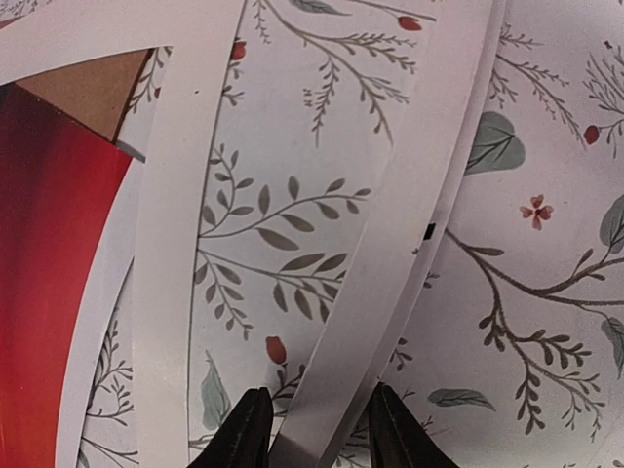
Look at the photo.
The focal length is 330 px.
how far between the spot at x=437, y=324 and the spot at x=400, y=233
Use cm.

3.0 cm

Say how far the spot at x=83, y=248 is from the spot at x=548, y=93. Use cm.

18.1 cm

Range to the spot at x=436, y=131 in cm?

9.2 cm

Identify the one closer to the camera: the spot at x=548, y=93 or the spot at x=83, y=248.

The spot at x=548, y=93

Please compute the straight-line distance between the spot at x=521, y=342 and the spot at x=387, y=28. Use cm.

11.1 cm

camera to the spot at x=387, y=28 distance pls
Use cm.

9.4 cm

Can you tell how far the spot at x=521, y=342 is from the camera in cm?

8.8 cm

